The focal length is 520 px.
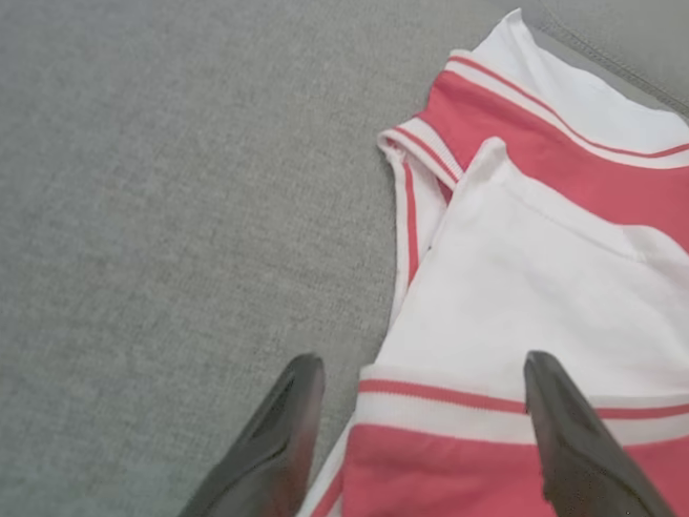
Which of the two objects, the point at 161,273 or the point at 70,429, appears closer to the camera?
the point at 70,429

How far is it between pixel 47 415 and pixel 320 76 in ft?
0.530

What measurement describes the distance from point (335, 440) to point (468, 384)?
4.1 cm

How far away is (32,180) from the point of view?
0.159 metres

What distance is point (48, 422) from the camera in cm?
12.6

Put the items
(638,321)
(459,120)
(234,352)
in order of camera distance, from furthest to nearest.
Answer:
(459,120)
(638,321)
(234,352)

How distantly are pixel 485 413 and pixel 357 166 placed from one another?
0.106 m

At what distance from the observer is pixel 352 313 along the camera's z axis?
0.162 m

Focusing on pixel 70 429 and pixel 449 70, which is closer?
pixel 70 429

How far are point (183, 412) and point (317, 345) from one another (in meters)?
0.041

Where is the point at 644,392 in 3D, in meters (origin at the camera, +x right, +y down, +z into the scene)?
(0.101, 0.045, 0.157)

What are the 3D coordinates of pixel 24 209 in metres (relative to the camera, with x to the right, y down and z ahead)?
(-0.086, -0.013, 0.153)

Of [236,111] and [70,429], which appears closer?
[70,429]

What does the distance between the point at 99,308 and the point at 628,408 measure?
0.160 metres

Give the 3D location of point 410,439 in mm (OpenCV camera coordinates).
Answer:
(17, 47, 128)

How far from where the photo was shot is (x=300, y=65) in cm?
22.6

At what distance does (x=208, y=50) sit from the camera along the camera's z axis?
0.701 feet

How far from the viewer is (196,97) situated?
0.644ft

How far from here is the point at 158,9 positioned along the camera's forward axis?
0.720 ft

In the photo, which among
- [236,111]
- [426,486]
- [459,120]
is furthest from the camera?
[459,120]

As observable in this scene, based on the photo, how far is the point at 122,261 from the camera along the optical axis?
0.152 metres

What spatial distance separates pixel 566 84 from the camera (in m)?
0.284

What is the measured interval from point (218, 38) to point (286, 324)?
128mm
